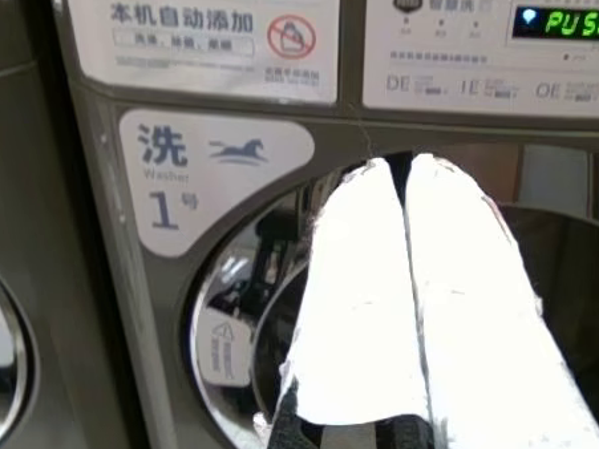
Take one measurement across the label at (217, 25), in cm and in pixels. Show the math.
Physical size ≈ 18.9 cm
Edges: (70, 12), (337, 36)
Size in pixels = sqrt((337 - 70)^2 + (36 - 12)^2) = 268 px
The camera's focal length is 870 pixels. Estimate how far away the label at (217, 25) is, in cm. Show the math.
Distance = focal length * physical size / size in pixels = 870 * 18.9 / 268 = 61.4 cm
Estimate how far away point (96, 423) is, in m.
0.98
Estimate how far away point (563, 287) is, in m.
0.75
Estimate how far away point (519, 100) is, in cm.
61.0
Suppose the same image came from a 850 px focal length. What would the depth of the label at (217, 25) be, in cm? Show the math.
Distance = focal length * physical size / size in pixels = 850 * 18.9 / 268 = 59.9 cm
